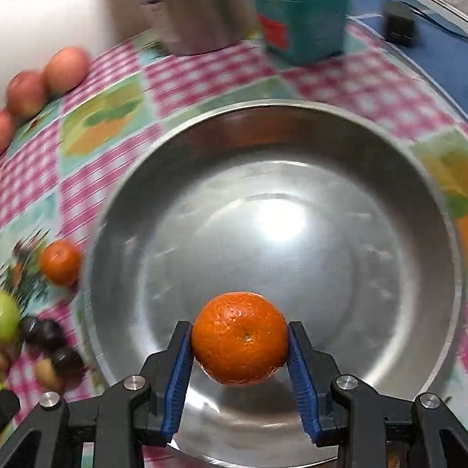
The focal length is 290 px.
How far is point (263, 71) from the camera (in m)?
0.236
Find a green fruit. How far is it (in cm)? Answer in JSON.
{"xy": [0, 310], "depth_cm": 18.2}
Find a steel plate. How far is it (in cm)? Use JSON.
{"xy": [296, 203], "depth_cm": 18.7}
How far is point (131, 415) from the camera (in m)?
0.062
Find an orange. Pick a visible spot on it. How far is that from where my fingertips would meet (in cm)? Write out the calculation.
Where the fingertips would meet: at (239, 335), depth ~ 12.9 cm
Orange: at (239, 334), depth ~ 9.9 cm
Ahead = object depth - fingertip depth = 9.9 - 12.9 = -3.0 cm
Right of the fingertips ~ 0.0 cm
Down from the fingertips ~ -0.9 cm
Distance = sqrt(ahead**2 + right**2 + down**2) = sqrt((-3.0)**2 + 0.0**2 + (-0.9)**2) = 3.1 cm
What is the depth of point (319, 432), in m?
0.061
